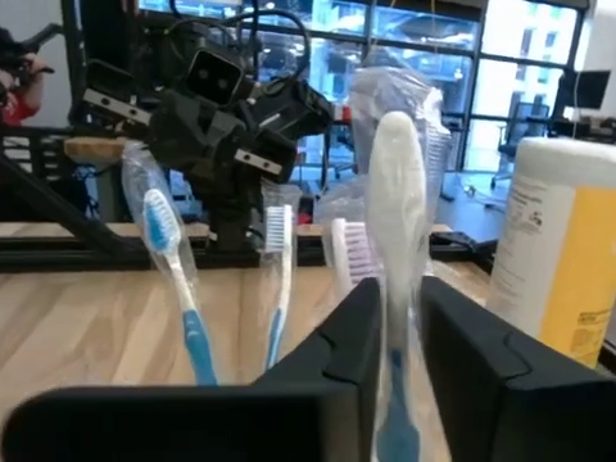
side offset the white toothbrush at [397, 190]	Left by 0.3 centimetres.
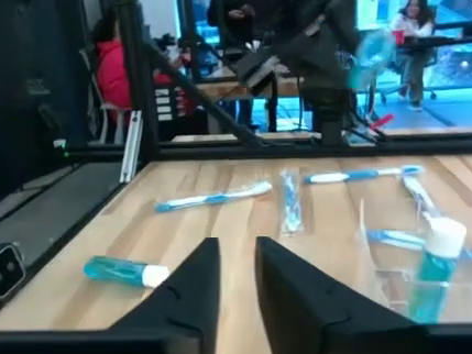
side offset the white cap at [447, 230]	Right by 14.2 centimetres.
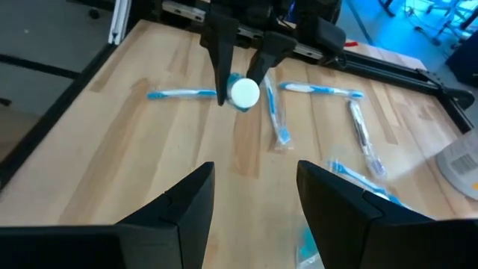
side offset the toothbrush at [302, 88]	Right by 11.5 centimetres.
